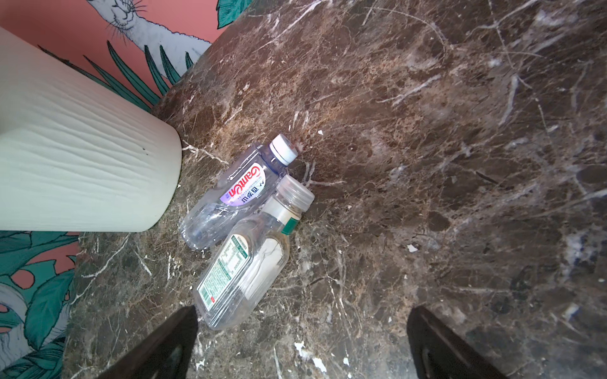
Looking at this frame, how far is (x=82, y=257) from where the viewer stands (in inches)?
22.01

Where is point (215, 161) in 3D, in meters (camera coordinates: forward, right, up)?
(0.357, -0.144, 0.054)

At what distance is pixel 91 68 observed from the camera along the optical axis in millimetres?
461

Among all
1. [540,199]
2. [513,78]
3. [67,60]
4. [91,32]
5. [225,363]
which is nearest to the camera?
[540,199]

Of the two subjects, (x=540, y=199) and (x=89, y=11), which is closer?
(x=540, y=199)

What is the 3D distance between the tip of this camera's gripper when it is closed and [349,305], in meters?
0.13

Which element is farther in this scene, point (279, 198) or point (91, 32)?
point (91, 32)

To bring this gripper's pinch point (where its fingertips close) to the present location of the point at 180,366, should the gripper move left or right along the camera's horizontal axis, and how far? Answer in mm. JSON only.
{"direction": "left", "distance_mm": 47}

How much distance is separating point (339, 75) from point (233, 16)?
0.34 m

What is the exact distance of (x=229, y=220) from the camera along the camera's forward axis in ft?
0.87

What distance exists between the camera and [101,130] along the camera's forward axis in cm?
29.9

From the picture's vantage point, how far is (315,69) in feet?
0.94

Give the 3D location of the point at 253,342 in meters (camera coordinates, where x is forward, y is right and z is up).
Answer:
(0.251, -0.057, -0.162)

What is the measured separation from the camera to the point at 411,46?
0.23 m

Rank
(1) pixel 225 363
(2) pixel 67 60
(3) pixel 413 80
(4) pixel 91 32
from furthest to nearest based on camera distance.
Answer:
1. (2) pixel 67 60
2. (4) pixel 91 32
3. (1) pixel 225 363
4. (3) pixel 413 80

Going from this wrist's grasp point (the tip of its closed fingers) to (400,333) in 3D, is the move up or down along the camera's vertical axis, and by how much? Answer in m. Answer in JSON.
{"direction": "down", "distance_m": 0.059}

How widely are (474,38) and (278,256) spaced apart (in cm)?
27.3

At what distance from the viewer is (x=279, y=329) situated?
23.7 cm

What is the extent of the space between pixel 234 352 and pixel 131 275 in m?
0.30

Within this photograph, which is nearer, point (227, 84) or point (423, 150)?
point (423, 150)

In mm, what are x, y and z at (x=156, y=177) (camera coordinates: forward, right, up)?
(365, -248, 30)

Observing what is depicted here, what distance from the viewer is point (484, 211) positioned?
17.0 cm

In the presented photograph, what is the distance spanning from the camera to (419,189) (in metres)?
0.20

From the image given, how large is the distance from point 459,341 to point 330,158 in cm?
20.1

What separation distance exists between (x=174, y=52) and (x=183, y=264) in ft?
1.43

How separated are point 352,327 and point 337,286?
0.118 ft

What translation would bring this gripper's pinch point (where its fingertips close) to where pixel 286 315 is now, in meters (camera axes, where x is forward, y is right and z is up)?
(0.142, -0.015, -0.073)
